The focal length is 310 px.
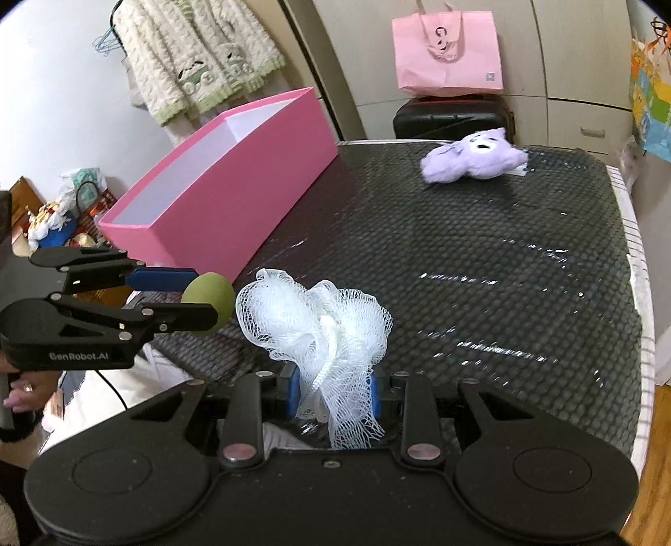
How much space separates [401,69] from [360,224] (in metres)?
0.732

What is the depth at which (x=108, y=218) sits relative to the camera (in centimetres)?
33.0

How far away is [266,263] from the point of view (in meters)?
0.306

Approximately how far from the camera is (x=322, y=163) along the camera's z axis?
0.385 meters

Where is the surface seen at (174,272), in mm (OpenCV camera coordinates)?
(-112, -14, 204)

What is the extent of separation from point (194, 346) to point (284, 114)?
263 millimetres

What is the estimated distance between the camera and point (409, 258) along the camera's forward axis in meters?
0.239

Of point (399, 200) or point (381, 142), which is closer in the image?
point (399, 200)

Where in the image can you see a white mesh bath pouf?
(315, 319)

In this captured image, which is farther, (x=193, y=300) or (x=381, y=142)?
(x=381, y=142)

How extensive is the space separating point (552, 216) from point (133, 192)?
488mm

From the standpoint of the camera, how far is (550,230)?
0.207 meters

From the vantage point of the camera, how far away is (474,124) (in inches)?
26.67

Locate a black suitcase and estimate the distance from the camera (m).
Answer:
(451, 116), 0.700 m

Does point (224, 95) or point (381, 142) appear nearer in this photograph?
point (381, 142)

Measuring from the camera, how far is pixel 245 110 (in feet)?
1.382

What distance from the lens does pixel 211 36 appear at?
769 millimetres

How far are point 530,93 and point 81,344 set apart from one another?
114.2 centimetres

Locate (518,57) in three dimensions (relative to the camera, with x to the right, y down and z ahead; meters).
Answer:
(0.571, -0.711, 0.615)
